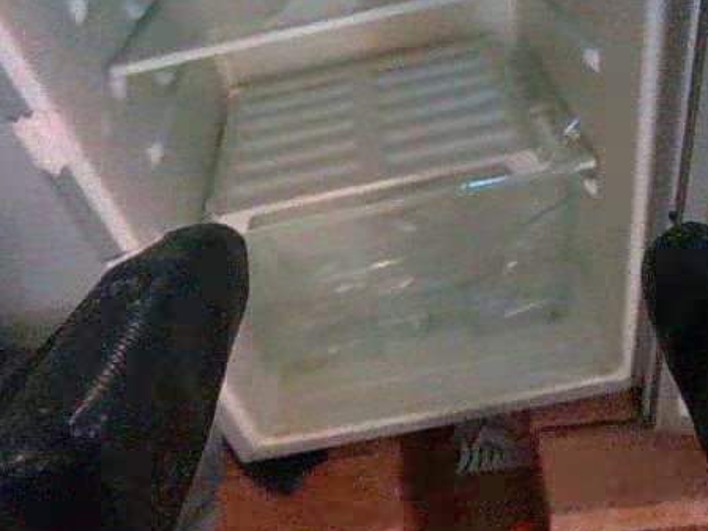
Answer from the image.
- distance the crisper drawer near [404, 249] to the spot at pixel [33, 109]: 36.0cm.
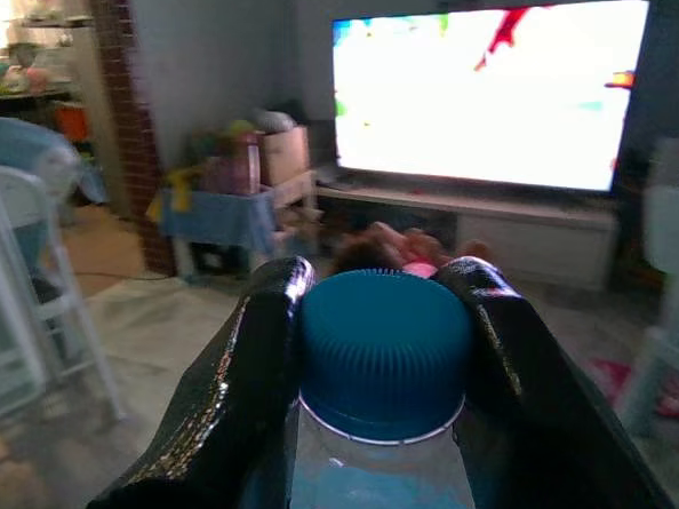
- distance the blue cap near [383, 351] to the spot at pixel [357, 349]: 0.4cm.
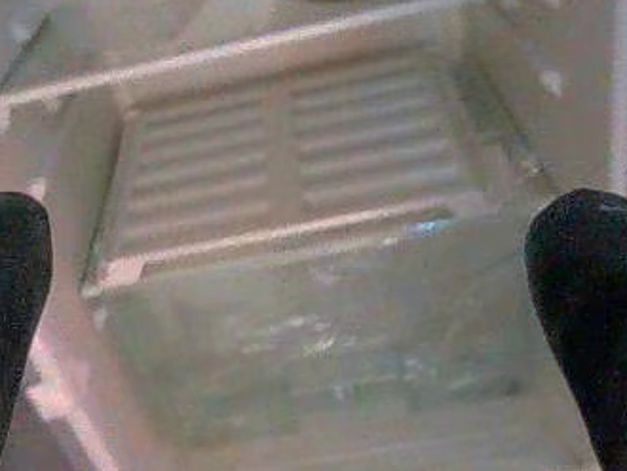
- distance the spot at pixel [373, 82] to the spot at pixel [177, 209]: 22.2cm.
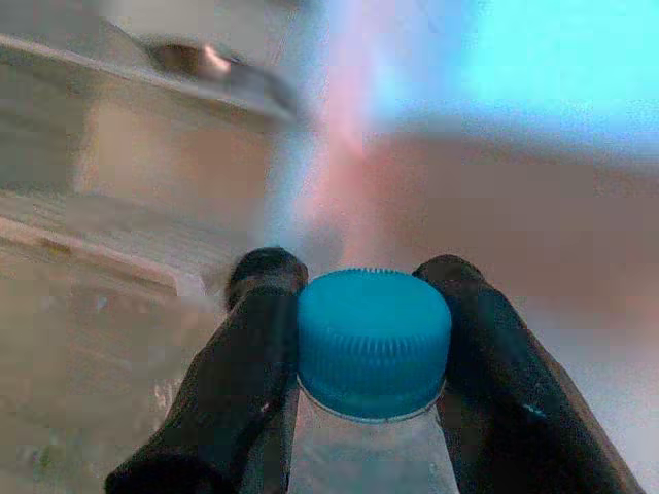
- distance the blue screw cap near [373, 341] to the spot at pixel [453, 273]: 2.7cm.
